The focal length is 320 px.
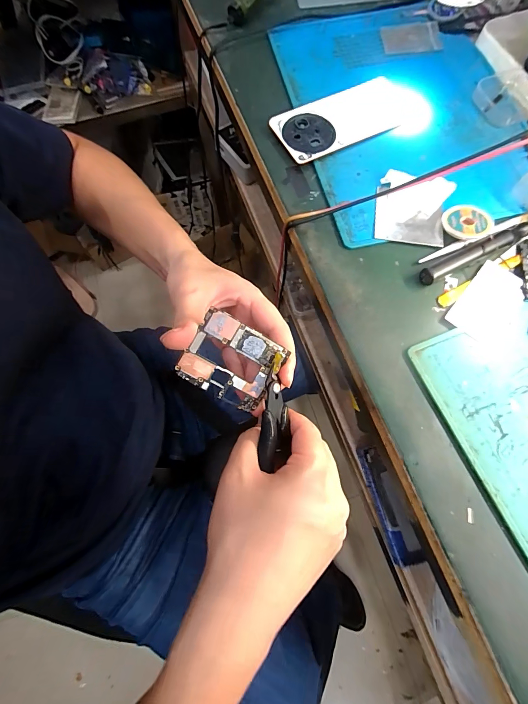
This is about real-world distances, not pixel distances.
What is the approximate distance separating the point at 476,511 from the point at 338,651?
35.18 inches

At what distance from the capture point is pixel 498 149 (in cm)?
27.2

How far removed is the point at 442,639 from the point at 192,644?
1.082 feet

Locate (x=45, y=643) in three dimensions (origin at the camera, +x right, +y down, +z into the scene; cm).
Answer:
(-60.7, 80.8, 86.4)

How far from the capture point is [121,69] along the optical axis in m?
0.740

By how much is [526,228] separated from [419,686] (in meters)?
1.101

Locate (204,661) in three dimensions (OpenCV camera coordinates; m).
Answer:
(-0.028, 0.149, 0.150)

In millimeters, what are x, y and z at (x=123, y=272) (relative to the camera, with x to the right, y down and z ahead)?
(-533, -298, 1202)

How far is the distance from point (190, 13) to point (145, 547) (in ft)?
2.474

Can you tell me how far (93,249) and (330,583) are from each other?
4.102 feet

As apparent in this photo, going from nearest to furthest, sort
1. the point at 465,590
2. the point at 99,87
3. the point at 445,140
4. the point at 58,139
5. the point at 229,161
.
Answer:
the point at 465,590 < the point at 58,139 < the point at 445,140 < the point at 229,161 < the point at 99,87

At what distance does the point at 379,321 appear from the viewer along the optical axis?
297mm

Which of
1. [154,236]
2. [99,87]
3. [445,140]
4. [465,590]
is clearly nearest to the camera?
[465,590]

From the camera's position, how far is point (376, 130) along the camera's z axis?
368 millimetres

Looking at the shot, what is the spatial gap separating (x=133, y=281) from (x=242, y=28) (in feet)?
3.022

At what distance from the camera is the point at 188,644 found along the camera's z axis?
0.155 metres

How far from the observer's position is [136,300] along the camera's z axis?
1.200 meters

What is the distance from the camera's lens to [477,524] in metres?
0.242

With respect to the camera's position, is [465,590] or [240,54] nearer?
[465,590]

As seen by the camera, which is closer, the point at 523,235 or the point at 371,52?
the point at 523,235

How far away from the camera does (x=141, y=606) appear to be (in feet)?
1.332

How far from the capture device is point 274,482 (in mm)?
187

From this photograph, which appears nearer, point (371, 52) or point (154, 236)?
point (154, 236)
